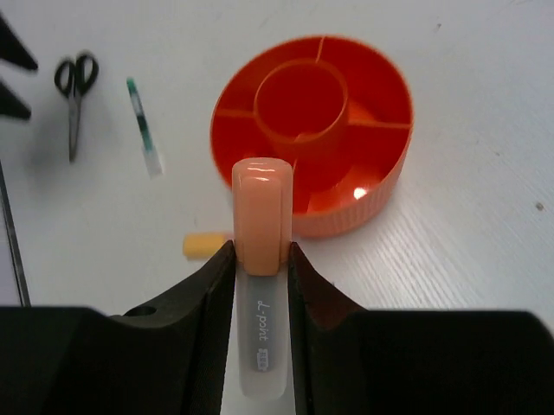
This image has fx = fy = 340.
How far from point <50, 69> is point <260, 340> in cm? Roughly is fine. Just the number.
52
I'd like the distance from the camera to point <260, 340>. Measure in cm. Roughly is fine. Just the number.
15
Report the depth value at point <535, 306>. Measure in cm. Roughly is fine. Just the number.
26
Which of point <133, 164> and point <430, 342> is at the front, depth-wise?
point <430, 342>
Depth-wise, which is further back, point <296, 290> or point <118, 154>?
point <118, 154>
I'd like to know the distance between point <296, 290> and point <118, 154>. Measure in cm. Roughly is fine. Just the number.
37
